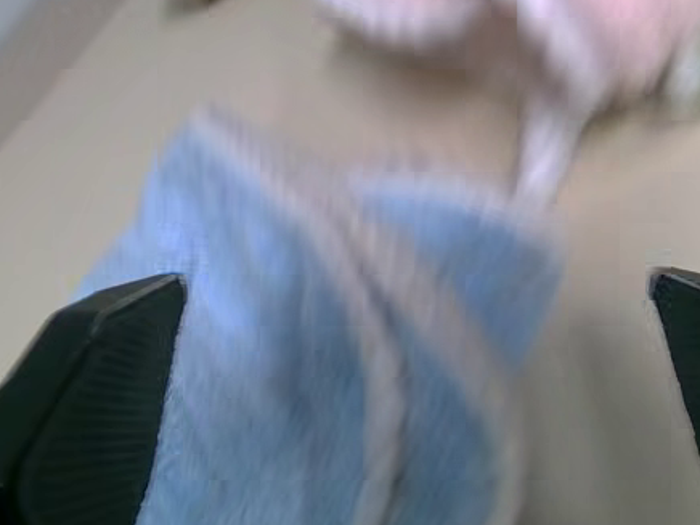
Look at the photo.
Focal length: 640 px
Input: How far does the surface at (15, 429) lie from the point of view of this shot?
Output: 0.060 m
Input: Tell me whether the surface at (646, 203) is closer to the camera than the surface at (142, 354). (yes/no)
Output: no
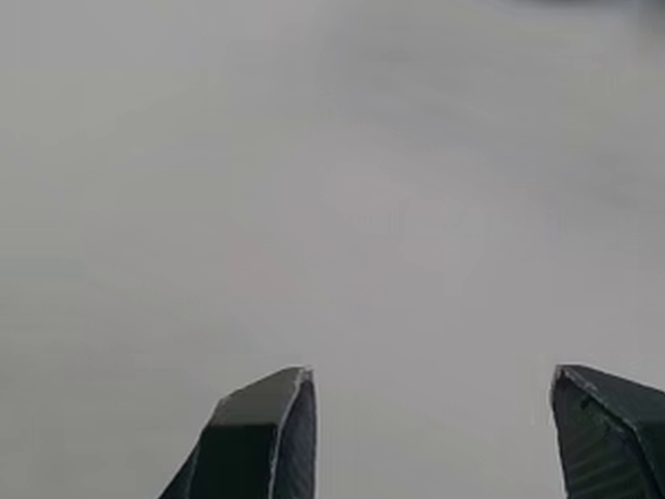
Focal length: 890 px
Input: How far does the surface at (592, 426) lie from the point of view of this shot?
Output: 0.084 m
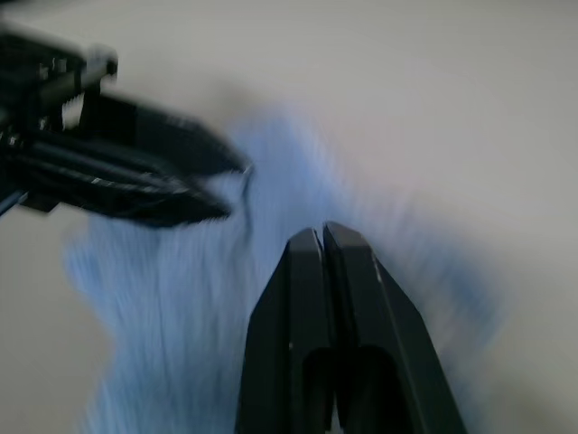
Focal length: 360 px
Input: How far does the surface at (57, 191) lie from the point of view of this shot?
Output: 0.112 m
